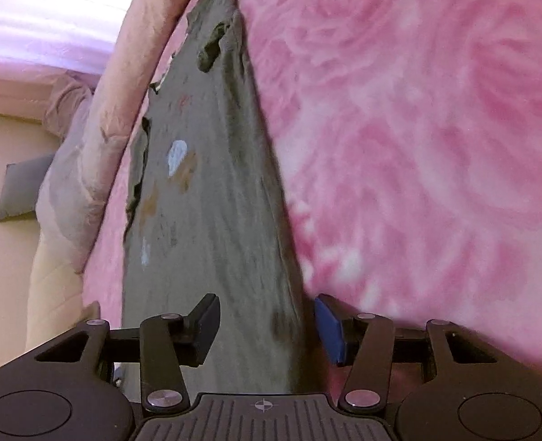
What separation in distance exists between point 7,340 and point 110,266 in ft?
3.620

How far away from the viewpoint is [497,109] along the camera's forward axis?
95mm

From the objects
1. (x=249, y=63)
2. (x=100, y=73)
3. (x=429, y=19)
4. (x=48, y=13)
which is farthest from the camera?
(x=100, y=73)

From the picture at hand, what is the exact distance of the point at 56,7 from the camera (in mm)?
1282

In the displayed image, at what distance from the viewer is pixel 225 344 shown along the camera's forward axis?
0.222m

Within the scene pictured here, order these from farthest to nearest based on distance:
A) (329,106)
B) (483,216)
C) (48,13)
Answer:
(48,13) → (329,106) → (483,216)

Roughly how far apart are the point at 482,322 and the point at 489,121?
0.223 feet

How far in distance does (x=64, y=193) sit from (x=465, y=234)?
1303mm

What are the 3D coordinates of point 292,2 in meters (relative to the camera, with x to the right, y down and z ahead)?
(0.018, -0.173, 0.228)

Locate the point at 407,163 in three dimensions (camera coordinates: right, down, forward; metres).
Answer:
(0.055, -0.023, 0.128)

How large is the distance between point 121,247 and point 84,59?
1533mm

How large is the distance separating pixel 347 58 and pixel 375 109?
0.043 metres

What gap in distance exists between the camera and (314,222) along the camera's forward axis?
0.171 m

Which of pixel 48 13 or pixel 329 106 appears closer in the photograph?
pixel 329 106

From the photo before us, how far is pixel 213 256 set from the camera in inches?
10.13

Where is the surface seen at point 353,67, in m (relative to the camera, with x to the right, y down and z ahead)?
(0.044, -0.080, 0.162)

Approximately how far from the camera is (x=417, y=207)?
0.121 metres

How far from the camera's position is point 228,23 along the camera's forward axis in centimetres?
31.8

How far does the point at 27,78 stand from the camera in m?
1.535

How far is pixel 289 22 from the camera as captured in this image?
22.6 cm

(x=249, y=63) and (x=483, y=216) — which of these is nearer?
(x=483, y=216)

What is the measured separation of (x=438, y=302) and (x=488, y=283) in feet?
0.068

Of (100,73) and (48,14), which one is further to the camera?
(100,73)
